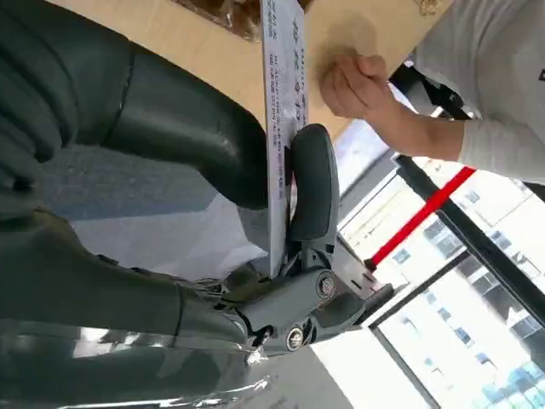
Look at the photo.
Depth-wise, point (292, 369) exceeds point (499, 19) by 236 centimeters.
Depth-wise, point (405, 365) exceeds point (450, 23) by 266 centimeters.
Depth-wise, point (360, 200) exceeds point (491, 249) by 46 centimeters.
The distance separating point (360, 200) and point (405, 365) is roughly 166 centimeters.
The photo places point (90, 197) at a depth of 154 centimeters.
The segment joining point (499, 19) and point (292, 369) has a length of 296 centimeters.
